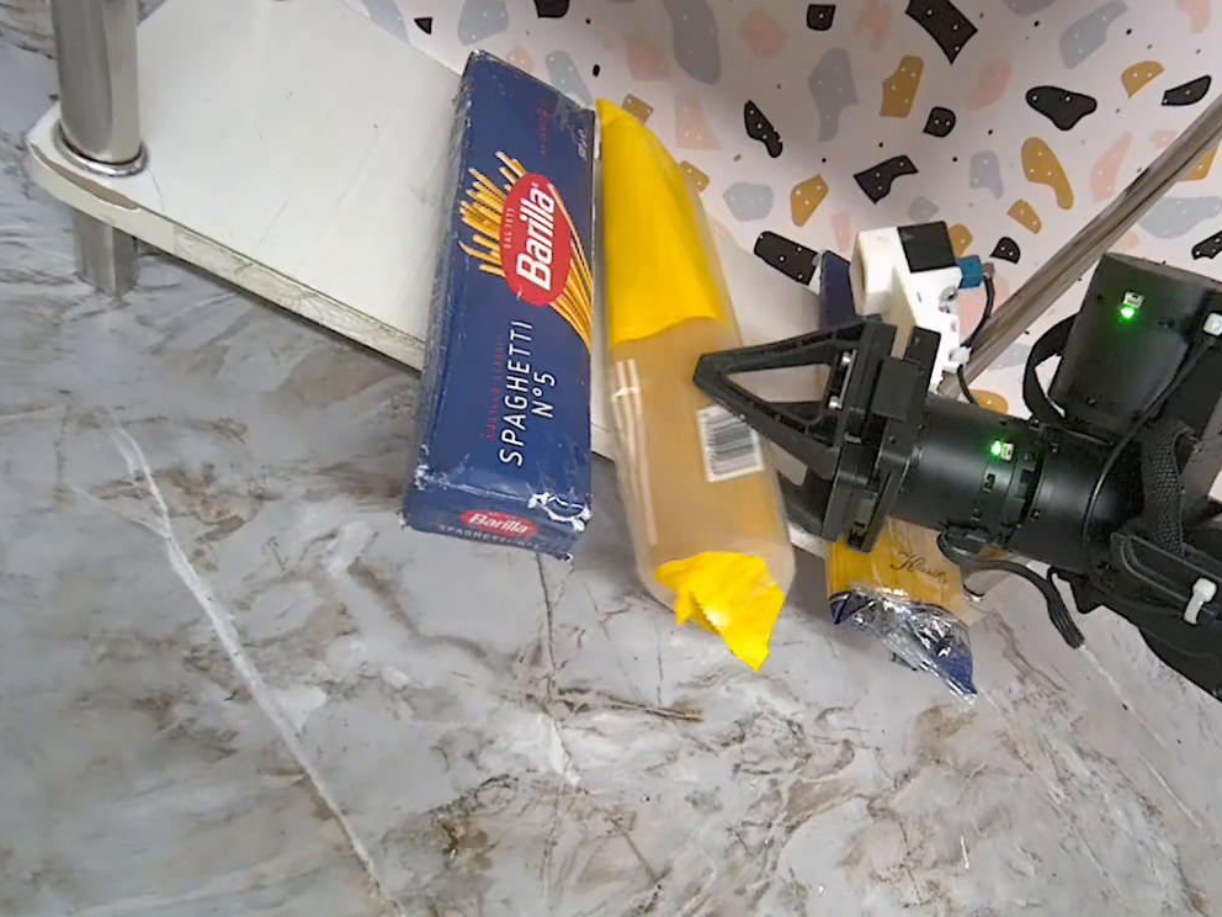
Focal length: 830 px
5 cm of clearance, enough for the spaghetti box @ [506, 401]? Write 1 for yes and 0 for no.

0

